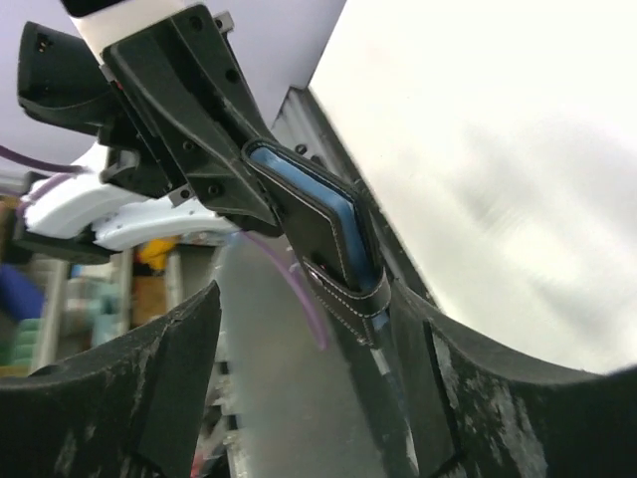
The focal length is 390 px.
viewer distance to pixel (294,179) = 16.2 cm
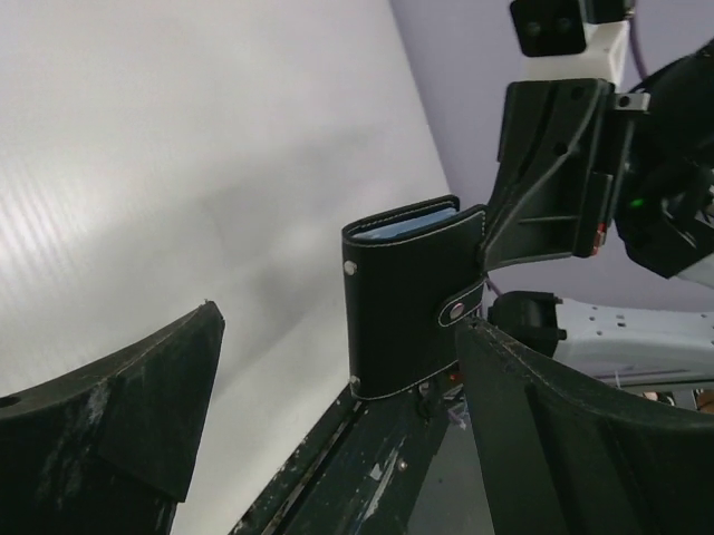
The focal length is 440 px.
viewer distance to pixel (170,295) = 25.4 cm
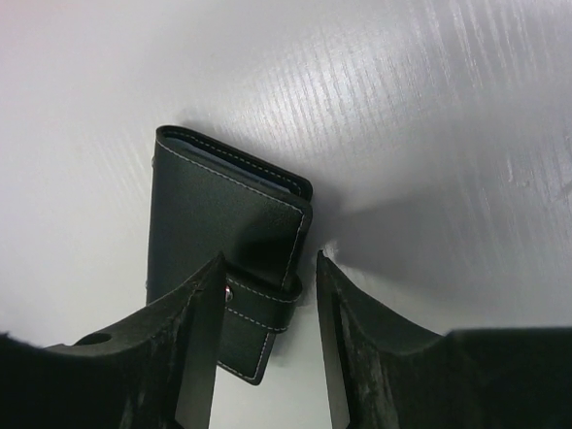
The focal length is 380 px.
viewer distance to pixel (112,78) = 18.0 cm
